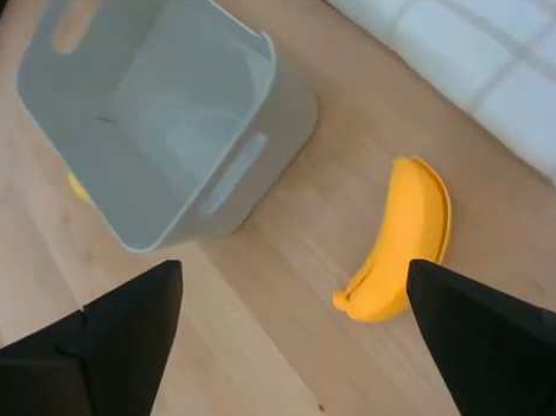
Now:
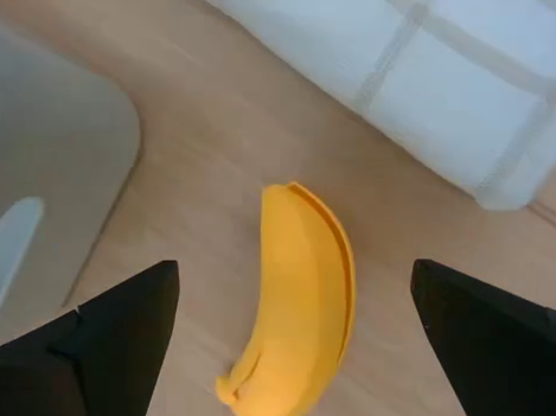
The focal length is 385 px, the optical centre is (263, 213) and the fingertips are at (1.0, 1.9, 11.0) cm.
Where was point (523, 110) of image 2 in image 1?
out of view
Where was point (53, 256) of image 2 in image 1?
[254, 181]
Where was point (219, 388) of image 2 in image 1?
[335, 298]
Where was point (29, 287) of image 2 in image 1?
[237, 195]
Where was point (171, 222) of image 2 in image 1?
[324, 179]
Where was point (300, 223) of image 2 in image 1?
[418, 183]
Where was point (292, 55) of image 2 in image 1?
[429, 74]
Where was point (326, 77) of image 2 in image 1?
[450, 90]
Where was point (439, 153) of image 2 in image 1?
[524, 145]
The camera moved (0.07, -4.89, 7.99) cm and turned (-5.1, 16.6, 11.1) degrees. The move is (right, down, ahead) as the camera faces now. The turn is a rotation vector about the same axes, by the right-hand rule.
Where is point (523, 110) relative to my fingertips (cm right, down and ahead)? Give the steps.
In image 1: out of view, so can't triangulate
Depth ≈ 12.0 cm
Right of the camera = (x − centre x) × depth ÷ focal length = (523 − 263) × 12.0 ÷ 385 = 8.1 cm
Down from the camera = (y − centre y) × depth ÷ focal length = (110 − 213) × 12.0 ÷ 385 = -3.2 cm
From the fingertips = (right, down, depth) − fingertips = (8.1, -3.2, 12.0) − (1.0, 1.9, 11.0) = (7.1, -5.1, 1.0) cm
Between the fingers? no
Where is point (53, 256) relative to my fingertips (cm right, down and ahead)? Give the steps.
In image 1: (254, 181)
Lens distortion: small
Without the rotation = (254, 181) rotated by (5.1, -16.6, -11.1) degrees = (128, 157)
Parallax in y = 157 − 256 = -99 px
Pixels from centre = 157 − 213 = -56 px
Depth = (focal length × move down − pixels from centre × move ahead) ÷ parallax = (385 × (-4.89) − (-56) × 7.99) ÷ (-99) = (-1882.65 − (-447.44)) ÷ (-99) = -1435.21 ÷ (-99) = 14.5 cm
Right of the camera = (x − centre x) × depth ÷ focal length = (53 − 263) × 14.5 ÷ 385 = -7.9 cm
Down from the camera = (y − centre y) × depth ÷ focal length = (256 − 213) × 14.5 ÷ 385 = 1.6 cm
From the fingertips = (right, down, depth) − fingertips = (-7.9, 1.6, 14.5) − (1.0, 1.9, 11.0) = (-8.9, -0.3, 3.5) cm
Between the fingers? no
